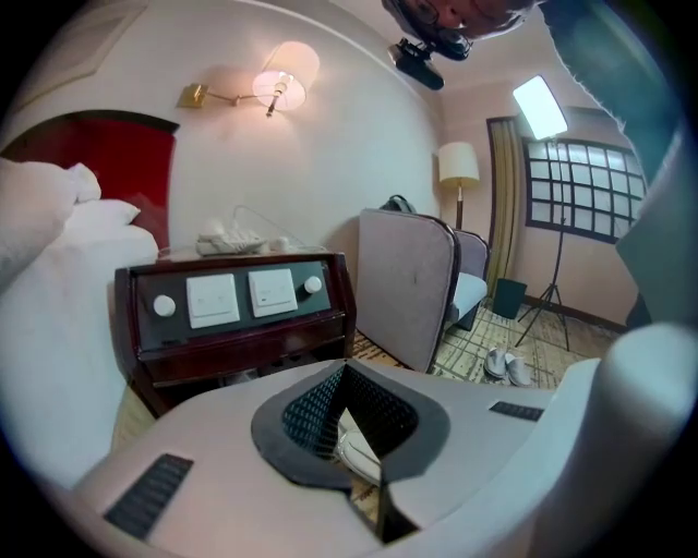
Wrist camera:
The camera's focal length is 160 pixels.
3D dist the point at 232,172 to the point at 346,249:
72.1 cm.
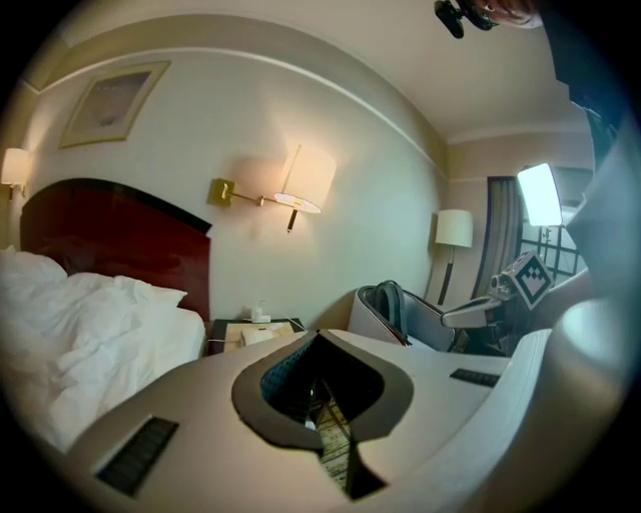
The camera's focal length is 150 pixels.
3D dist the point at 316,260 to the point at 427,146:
192.1 cm.
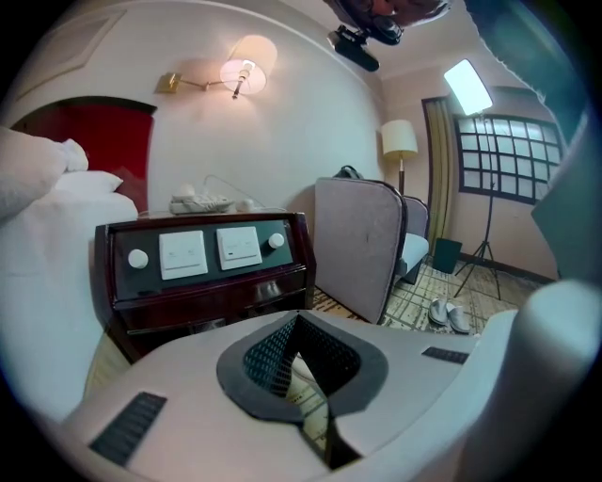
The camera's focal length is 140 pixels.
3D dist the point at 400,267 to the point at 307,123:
105.6 cm.
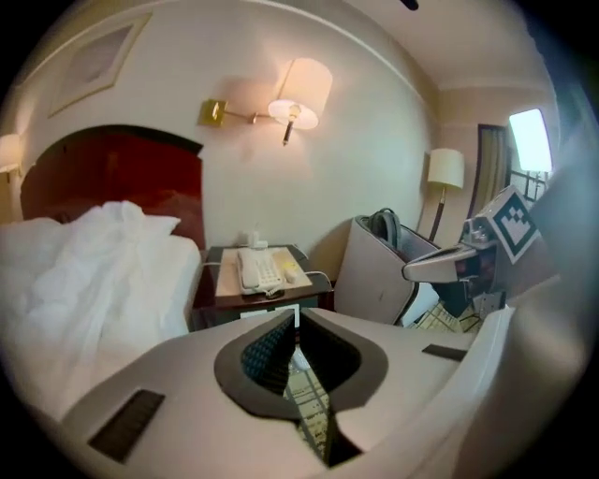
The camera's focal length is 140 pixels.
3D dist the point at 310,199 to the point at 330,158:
29.4 cm.
